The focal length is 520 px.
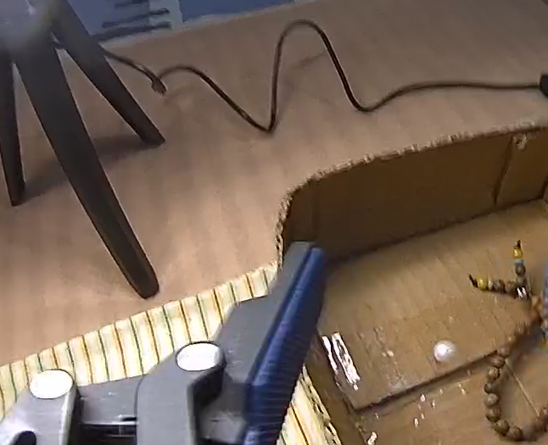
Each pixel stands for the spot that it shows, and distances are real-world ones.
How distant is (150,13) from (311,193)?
343 millimetres

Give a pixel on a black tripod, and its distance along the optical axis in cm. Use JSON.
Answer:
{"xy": [50, 115], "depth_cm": 22.9}

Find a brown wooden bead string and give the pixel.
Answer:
(521, 395)

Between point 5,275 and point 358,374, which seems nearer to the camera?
point 358,374

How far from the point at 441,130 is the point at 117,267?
0.23 meters

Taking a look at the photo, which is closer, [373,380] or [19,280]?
[373,380]

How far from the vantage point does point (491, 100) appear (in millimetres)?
350

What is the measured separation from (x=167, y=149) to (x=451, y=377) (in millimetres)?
229

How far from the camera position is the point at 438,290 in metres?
0.25

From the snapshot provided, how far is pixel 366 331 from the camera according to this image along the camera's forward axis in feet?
0.80

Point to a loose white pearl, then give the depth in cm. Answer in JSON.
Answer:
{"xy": [446, 353], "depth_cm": 22.9}

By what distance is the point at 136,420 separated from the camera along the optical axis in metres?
0.08

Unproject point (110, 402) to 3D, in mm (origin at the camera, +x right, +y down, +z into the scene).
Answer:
(-29, 31, 84)

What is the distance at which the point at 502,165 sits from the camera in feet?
0.83

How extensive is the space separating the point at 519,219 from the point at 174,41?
1.036 ft

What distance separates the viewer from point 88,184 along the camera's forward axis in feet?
0.82

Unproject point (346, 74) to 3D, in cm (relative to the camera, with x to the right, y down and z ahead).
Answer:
(5.3, -11.1, 37.8)

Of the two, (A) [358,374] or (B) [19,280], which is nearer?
(A) [358,374]

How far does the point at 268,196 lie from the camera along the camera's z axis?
0.32m

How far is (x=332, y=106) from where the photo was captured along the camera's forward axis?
35.9 centimetres
